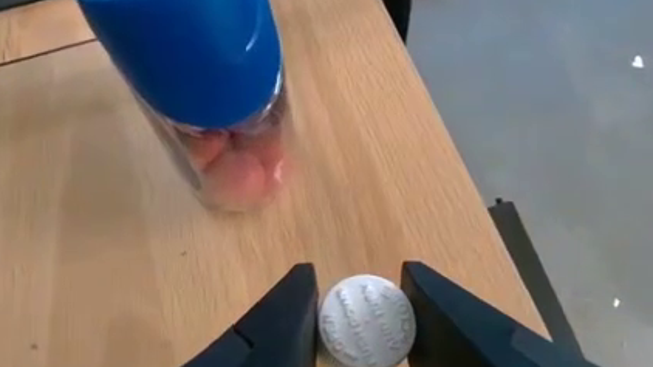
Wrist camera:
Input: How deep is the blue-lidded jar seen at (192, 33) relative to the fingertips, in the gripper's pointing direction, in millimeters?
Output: 11 mm
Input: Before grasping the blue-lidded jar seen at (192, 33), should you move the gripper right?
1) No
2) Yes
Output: 1
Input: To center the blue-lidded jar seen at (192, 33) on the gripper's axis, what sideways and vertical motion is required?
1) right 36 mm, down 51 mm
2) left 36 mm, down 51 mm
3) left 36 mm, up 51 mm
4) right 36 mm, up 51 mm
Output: 3
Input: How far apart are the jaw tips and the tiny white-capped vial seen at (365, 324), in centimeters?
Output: 2.3 cm
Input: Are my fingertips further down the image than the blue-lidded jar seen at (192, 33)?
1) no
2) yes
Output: 2
